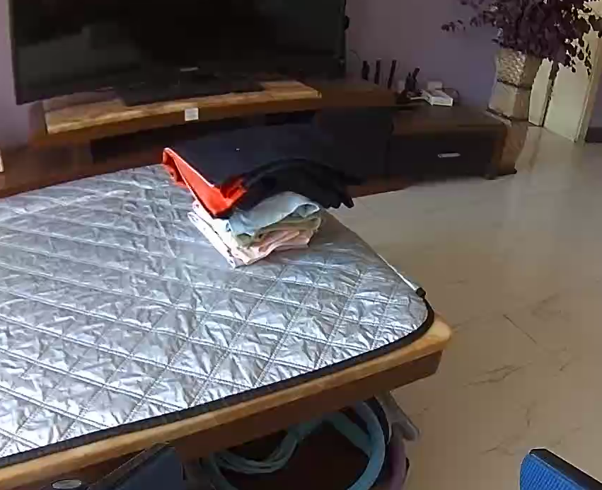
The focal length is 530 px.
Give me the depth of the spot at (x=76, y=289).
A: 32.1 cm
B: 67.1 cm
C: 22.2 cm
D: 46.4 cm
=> B
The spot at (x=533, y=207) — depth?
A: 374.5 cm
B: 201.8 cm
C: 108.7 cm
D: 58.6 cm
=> B
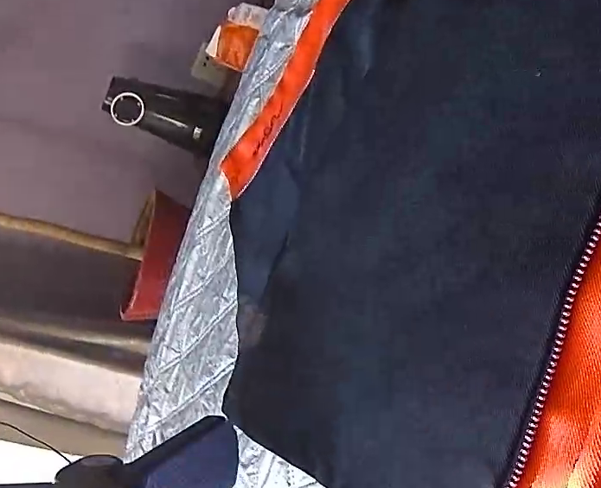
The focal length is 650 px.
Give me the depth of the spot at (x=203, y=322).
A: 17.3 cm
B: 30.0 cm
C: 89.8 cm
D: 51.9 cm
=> D
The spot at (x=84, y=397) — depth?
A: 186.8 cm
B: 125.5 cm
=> B
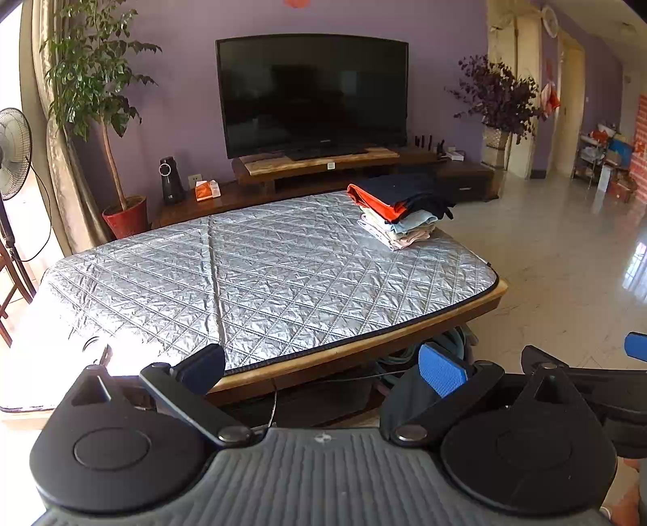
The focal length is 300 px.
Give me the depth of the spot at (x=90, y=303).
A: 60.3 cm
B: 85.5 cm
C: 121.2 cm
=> A
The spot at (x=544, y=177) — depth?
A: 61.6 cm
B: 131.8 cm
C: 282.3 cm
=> C
